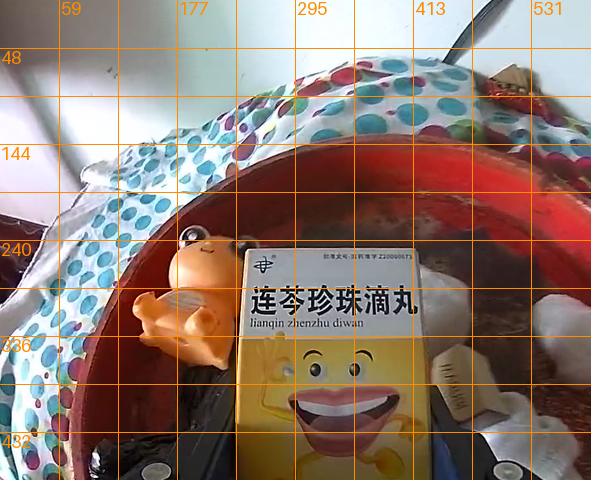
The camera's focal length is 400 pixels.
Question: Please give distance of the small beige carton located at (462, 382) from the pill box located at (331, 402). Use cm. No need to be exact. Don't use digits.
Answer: six centimetres

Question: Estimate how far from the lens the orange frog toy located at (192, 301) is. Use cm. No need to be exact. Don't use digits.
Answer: eighteen centimetres

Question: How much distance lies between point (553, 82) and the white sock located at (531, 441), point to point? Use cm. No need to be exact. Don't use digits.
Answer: thirty-three centimetres

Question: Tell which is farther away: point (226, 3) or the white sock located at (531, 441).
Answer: point (226, 3)

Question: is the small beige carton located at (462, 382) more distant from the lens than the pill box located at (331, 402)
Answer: yep

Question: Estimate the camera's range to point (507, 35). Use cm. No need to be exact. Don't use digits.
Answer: twenty-nine centimetres

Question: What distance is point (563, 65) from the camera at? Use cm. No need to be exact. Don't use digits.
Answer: twenty-nine centimetres

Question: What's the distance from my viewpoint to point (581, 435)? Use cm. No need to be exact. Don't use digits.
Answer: fifteen centimetres

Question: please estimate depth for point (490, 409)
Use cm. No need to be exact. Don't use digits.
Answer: twelve centimetres

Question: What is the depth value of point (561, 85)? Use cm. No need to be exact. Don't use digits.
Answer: thirty centimetres

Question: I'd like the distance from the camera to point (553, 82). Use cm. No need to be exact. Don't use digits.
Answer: thirty centimetres

